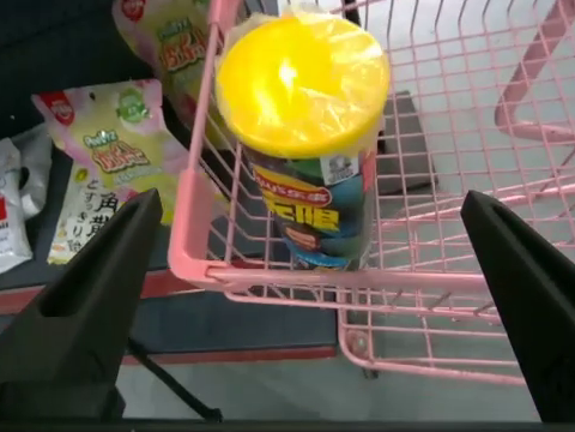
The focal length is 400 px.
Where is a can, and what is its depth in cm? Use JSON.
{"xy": [306, 132], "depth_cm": 14.1}
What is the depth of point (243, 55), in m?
0.158
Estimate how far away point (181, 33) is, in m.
0.442
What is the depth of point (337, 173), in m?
0.163
